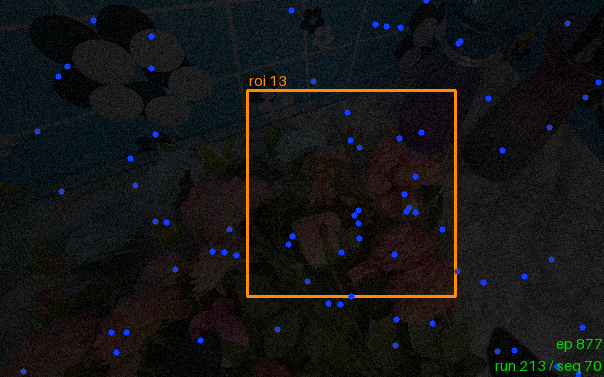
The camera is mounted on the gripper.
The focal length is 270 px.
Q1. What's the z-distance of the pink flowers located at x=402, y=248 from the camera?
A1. ~28.4 cm

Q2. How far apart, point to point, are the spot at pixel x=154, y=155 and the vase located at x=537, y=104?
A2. ~55.8 cm

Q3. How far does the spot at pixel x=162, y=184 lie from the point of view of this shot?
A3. ~38.1 cm

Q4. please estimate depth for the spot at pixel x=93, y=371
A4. ~27.9 cm

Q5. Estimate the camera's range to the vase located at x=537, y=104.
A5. ~30.2 cm

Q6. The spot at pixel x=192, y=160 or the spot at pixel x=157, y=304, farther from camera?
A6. the spot at pixel x=192, y=160

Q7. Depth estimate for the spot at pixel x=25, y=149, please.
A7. ~43.3 cm

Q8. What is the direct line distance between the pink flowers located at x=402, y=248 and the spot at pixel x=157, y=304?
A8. ~24.8 cm

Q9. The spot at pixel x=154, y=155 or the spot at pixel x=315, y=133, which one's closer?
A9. the spot at pixel x=315, y=133

